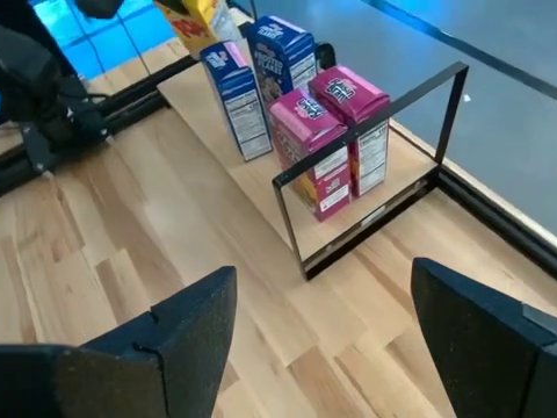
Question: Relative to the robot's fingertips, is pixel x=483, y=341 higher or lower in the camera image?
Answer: lower

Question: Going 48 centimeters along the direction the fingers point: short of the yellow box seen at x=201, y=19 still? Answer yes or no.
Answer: no

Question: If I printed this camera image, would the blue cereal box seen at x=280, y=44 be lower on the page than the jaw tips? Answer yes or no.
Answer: no

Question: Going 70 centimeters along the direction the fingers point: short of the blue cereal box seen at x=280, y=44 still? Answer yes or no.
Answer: no

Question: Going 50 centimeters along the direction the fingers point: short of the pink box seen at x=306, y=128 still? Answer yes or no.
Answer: no

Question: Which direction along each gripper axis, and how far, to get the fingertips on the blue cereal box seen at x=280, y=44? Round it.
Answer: 2 centimeters left, 8 centimeters up, 34 centimeters forward

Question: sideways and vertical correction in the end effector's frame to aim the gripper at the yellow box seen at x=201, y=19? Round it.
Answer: 11 centimeters left, 11 centimeters up

